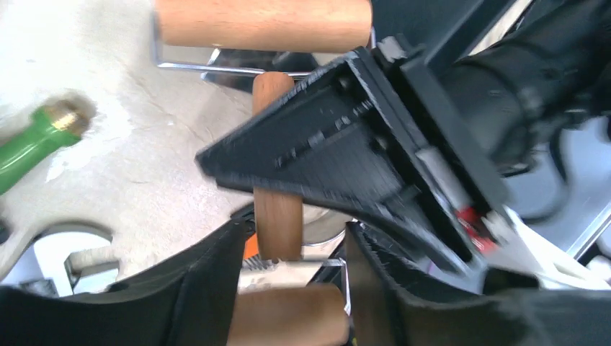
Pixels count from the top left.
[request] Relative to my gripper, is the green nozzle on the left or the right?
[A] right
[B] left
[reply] B
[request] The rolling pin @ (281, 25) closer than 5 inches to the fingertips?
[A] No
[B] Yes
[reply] B
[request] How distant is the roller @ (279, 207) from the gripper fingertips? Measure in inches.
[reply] 0.8 inches
